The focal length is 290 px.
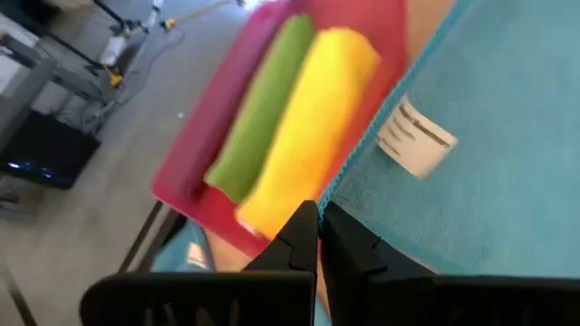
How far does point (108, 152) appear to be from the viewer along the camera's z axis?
2.275m

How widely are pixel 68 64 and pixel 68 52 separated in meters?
0.123

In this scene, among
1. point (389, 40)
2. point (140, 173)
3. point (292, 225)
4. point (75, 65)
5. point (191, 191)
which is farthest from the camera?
point (75, 65)

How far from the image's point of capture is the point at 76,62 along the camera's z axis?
2816 mm

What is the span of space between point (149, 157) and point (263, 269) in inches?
85.14

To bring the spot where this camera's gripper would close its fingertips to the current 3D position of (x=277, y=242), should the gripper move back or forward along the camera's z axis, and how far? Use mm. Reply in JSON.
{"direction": "back", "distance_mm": 37}

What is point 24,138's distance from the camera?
2086 mm

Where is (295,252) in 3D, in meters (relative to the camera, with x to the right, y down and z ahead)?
(0.001, 0.020, 0.067)

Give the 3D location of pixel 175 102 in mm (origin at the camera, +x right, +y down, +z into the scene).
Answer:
(-848, -455, 2116)

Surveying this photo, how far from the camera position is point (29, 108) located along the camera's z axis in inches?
82.74

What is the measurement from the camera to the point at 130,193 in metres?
1.915

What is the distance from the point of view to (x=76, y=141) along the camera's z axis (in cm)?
232.7

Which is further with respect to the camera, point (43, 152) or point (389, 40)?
point (43, 152)

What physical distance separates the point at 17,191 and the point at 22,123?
82.0 cm

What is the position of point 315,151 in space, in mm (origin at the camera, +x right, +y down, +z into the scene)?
(19, -12, 244)

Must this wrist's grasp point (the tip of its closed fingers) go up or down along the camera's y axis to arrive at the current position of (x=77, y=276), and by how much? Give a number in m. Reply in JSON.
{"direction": "down", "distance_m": 0.674}

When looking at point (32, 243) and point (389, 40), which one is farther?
point (32, 243)

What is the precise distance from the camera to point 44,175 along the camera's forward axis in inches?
87.01

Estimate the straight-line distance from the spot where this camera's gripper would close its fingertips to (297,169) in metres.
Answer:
0.135

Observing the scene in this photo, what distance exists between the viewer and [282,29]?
31.4 centimetres

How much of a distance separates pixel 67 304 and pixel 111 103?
5.463 ft

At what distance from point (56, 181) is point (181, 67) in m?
1.325

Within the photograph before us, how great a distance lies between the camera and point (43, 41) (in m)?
2.638

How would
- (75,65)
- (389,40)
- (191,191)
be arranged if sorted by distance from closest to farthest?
(389,40) → (191,191) → (75,65)

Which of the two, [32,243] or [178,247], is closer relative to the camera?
[178,247]

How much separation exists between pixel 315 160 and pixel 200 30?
2537mm

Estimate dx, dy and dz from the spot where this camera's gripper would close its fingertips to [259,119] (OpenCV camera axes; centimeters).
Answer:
(-4.2, -6.3, 17.2)
